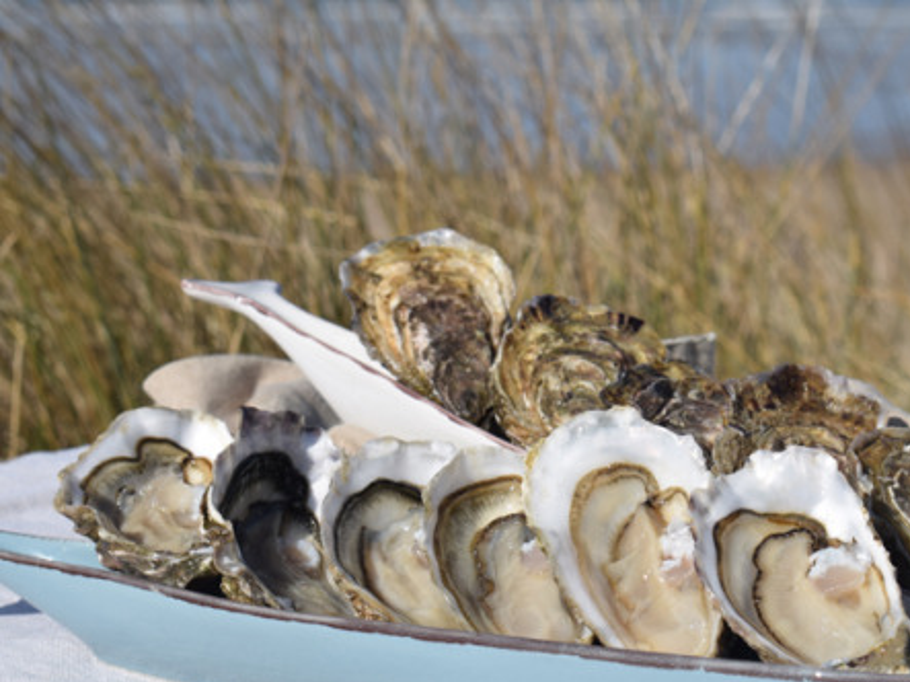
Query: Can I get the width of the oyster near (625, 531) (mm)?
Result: about 58 mm
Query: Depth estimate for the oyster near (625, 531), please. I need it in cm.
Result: about 64.9 cm
